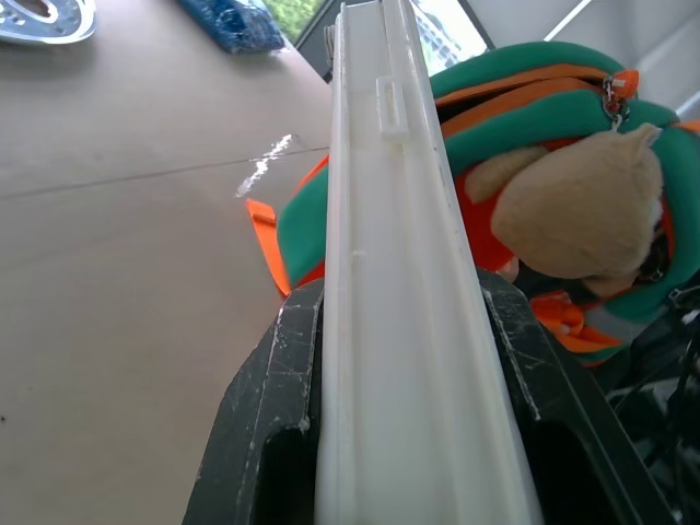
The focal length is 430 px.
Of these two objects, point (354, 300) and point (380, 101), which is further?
point (380, 101)

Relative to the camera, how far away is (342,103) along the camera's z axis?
0.363 ft

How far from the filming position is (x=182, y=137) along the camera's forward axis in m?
0.342

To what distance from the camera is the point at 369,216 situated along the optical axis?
83mm

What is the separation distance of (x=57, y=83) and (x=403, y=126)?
11.34 inches

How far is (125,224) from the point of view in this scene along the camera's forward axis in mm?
247

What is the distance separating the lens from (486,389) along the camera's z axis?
0.060 meters

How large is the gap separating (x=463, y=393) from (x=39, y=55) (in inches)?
14.00

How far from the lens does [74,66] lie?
0.996 feet

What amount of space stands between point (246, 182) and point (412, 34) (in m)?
0.257

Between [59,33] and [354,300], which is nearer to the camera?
[354,300]

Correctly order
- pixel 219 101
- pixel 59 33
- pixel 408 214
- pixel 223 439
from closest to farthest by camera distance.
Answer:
pixel 223 439 → pixel 408 214 → pixel 59 33 → pixel 219 101

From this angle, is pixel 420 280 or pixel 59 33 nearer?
pixel 420 280

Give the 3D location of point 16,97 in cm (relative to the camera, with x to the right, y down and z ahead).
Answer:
(-19.6, -9.8, 25.0)

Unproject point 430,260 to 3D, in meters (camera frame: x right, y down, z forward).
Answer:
(0.014, -0.001, 0.074)

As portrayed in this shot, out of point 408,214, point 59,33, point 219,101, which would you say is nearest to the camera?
point 408,214

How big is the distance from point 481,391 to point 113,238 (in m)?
0.230

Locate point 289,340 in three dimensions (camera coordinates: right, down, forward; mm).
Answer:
(-10, 13, 71)

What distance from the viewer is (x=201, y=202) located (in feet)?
1.006

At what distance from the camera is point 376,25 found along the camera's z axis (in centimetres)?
13.9

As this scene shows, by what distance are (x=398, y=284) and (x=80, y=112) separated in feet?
0.975

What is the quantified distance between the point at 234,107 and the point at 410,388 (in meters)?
0.441

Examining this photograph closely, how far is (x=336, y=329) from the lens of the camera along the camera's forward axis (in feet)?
0.222
